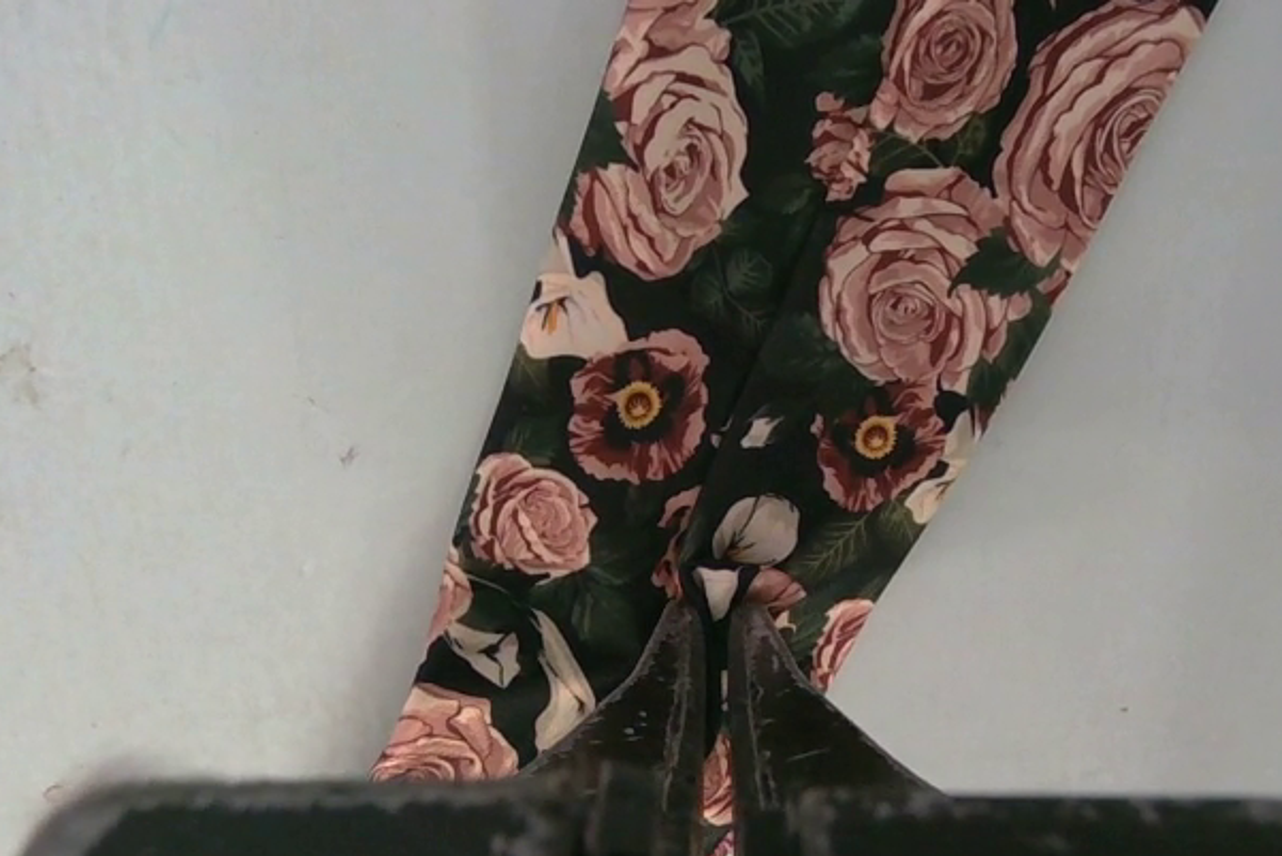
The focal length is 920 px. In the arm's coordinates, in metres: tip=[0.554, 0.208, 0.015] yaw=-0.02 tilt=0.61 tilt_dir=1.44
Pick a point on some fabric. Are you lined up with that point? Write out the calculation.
Fabric: at (856, 154)
Going straight down, the gripper lands at: (716, 613)
Error right in the picture ≈ 0.019 m
Error up in the picture ≈ 0.070 m
Picture right, in the arm's axes = (cos(yaw), sin(yaw)) = (cos(-0.02), sin(-0.02)) = (1.000, -0.020)
Picture up, in the arm's axes = (-sin(yaw), cos(yaw)) = (0.020, 1.000)
Move = error right * picture right + error up * picture up = 0.019 * (1.000, -0.020) + 0.070 * (0.020, 1.000) = (0.020, 0.070) m
Goal = tip + move = (0.554, 0.208) + (0.020, 0.070) = (0.574, 0.278) m
Distance to move = sqrt(0.020^2 + 0.070^2) = 0.073 m
Lined up (within 0.02 m)? 0.073 >= 0.02, so no
